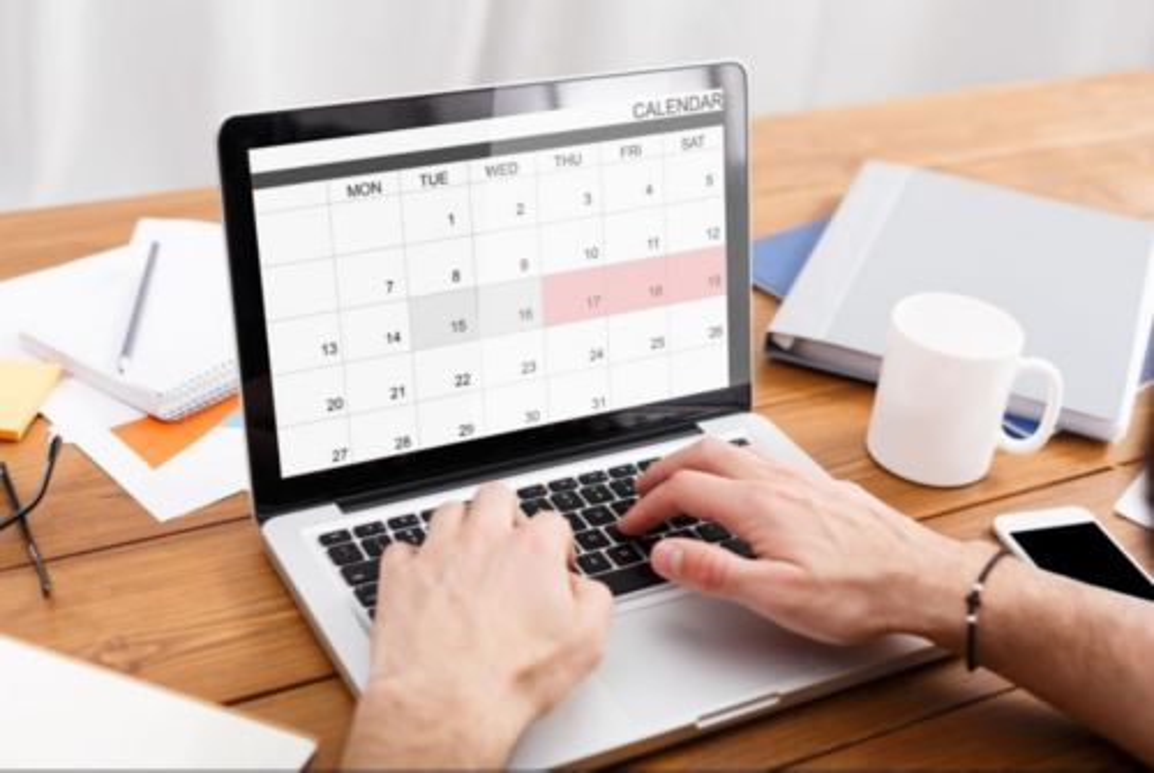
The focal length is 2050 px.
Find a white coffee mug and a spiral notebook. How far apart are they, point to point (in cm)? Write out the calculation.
White coffee mug: at (952, 391), depth ≈ 116.6 cm
Spiral notebook: at (165, 324), depth ≈ 127.2 cm
Gap in the image plane ≈ 47.0 cm
Depth gap = 127.2 - 116.6 = 10.6 cm
Total distance = √(gap in the image plane² + depth gap²) = √(47.0² + 10.6²) = 48.2 cm
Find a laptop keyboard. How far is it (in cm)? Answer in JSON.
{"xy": [545, 494], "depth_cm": 113.2}
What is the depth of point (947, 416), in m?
1.179
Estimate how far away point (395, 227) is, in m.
1.105
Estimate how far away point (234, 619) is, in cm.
107.3
